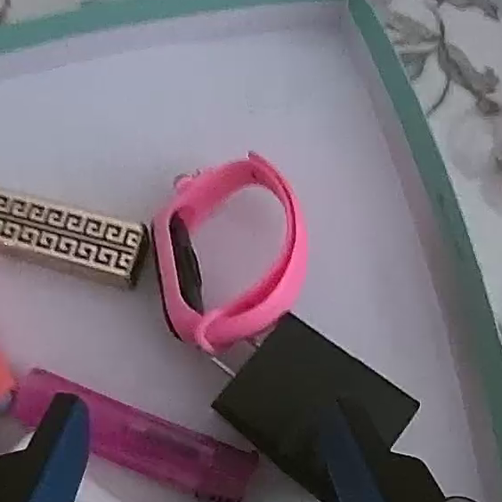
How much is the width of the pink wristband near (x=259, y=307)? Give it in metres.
Approximately 0.047 m.
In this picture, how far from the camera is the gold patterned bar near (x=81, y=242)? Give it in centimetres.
18.3 cm.
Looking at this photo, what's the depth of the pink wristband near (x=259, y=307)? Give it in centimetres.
Maybe 15.8 cm.
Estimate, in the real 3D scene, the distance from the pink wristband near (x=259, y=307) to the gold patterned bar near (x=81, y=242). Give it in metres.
~0.066 m
